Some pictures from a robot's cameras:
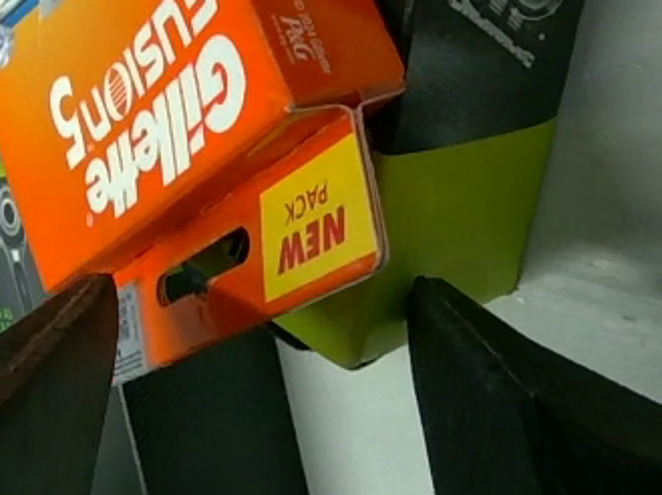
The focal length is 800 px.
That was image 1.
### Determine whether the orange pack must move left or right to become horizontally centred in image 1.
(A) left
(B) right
B

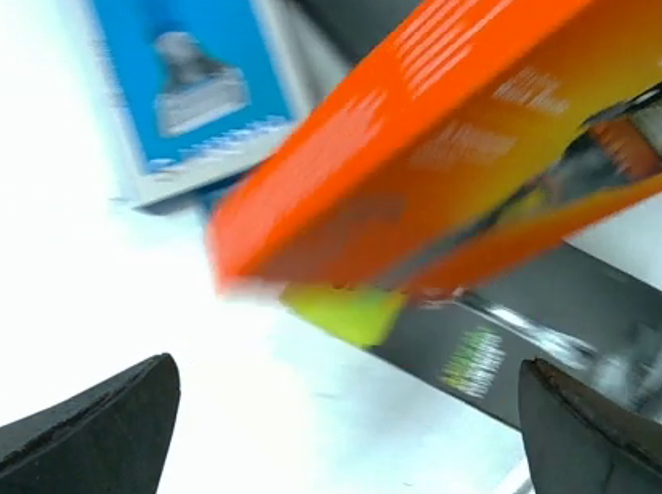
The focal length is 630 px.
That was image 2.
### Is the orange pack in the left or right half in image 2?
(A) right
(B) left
A

